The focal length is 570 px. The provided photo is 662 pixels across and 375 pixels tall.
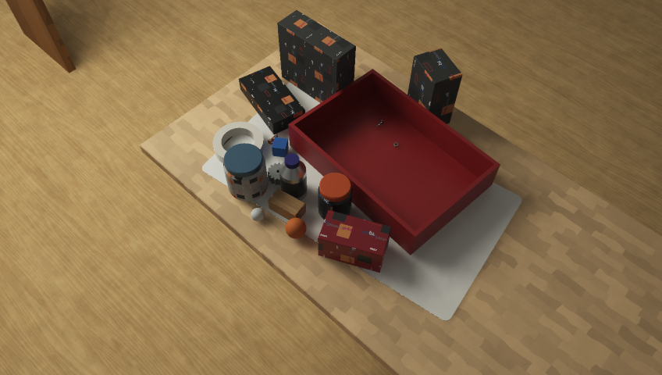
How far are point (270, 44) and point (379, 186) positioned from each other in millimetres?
1655

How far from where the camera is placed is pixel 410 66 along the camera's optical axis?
2.630 m

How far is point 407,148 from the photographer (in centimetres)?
131.0

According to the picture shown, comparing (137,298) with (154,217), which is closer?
(137,298)

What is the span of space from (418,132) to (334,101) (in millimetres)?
210

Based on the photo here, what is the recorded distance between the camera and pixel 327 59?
125.6cm

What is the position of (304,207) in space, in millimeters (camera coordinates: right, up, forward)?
(-56, -41, 1189)

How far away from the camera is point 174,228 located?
6.992 ft

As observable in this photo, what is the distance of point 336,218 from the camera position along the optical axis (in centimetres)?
112.3

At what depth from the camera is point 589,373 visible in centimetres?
102.6

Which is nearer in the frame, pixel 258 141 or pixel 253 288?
pixel 258 141

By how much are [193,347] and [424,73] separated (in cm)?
119.2

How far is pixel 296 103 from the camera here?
134.0cm

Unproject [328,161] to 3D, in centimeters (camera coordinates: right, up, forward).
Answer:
(-0.6, 5.5, 120.4)

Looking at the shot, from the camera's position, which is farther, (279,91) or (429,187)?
(279,91)

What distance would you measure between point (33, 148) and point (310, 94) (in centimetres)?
149.9

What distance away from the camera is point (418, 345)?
1053 millimetres
